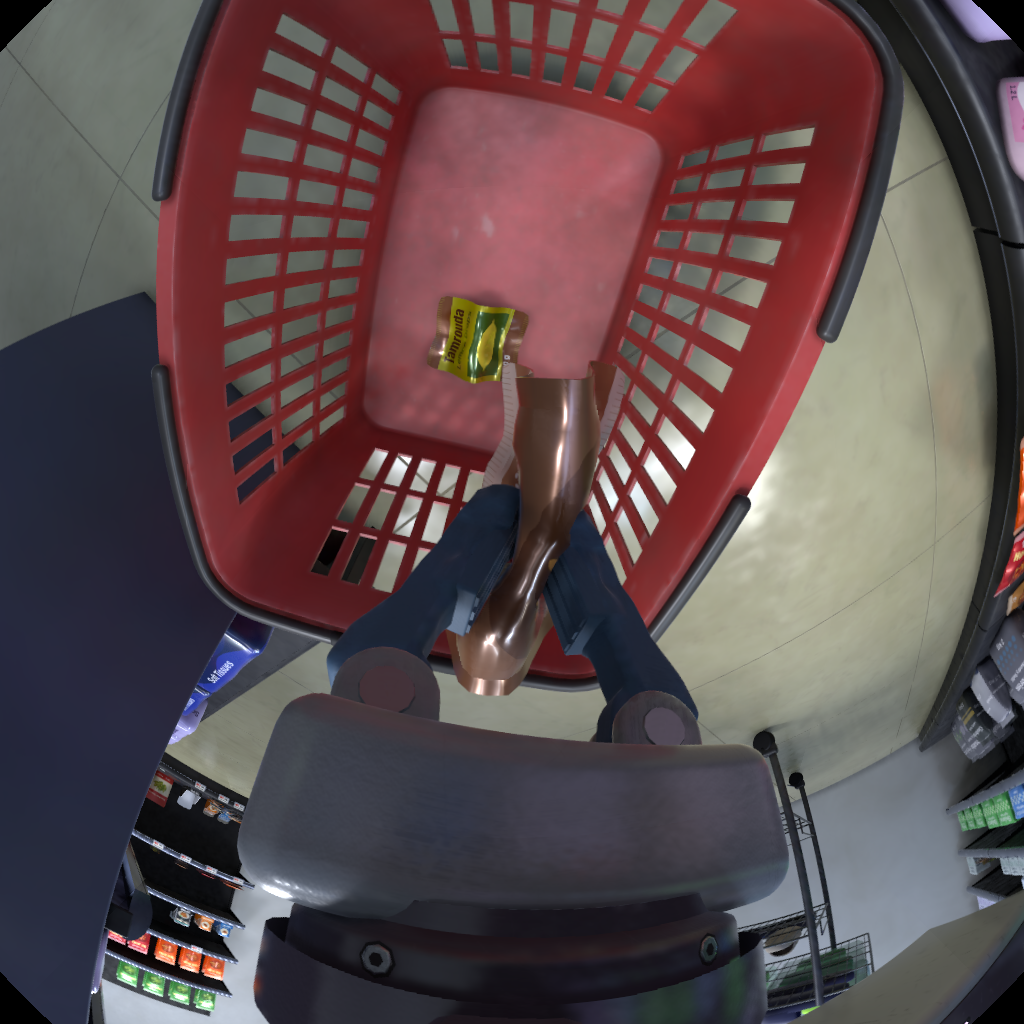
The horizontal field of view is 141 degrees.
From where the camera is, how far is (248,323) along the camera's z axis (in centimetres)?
18.8

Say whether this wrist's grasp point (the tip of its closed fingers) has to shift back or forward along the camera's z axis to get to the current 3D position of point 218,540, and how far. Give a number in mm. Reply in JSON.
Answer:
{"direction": "forward", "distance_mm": 100}

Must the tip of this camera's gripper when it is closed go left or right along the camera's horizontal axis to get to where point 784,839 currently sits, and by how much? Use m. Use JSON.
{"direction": "right", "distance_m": 0.035}

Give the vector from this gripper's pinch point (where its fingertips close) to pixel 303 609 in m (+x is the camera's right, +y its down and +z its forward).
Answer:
(-0.143, 0.062, 0.124)

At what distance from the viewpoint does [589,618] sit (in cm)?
8.8

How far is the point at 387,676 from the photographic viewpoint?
6.2 cm

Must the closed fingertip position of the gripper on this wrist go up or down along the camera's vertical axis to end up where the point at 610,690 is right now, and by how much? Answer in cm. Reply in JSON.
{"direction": "down", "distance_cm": 3.6}

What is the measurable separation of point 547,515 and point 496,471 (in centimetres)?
5.6

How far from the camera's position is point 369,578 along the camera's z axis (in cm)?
28.0

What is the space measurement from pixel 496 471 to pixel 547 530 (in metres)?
0.056

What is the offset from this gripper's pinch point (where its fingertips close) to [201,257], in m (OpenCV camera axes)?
(-0.152, -0.124, 0.009)

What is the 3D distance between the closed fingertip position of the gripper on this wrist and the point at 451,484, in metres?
0.338

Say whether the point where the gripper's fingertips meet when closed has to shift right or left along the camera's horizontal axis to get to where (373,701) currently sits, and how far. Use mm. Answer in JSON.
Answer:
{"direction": "left", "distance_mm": 26}

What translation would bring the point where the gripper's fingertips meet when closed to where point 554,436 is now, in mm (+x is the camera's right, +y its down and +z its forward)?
(4, -18, -37)

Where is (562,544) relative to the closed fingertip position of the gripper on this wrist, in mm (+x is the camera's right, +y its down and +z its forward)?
(7, 5, -29)

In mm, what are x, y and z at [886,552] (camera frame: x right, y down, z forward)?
(616, 67, 484)

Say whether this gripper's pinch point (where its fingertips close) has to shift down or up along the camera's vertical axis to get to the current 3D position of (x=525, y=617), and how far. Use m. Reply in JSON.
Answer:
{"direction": "down", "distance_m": 0.025}

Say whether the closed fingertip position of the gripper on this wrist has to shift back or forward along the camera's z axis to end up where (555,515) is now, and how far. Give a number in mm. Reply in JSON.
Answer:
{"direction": "back", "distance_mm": 32}

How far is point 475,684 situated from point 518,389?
88 mm

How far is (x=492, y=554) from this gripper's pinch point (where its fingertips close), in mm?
30
